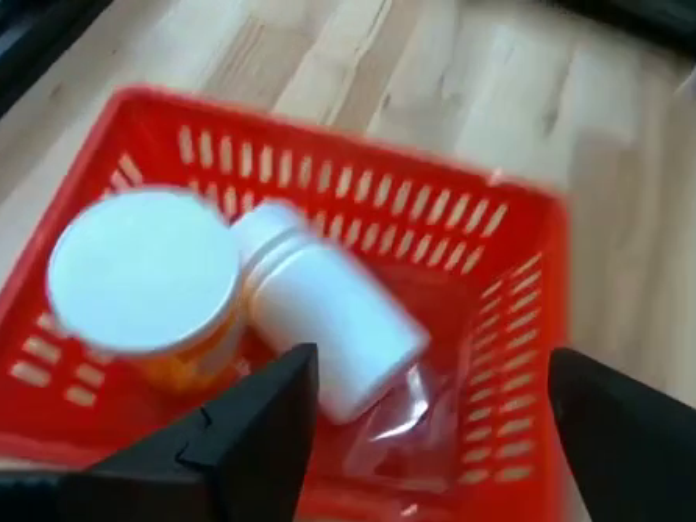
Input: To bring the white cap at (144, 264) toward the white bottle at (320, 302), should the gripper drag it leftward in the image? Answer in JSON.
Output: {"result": "no"}
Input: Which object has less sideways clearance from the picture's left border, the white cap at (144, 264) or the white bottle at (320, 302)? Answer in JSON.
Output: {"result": "the white cap"}
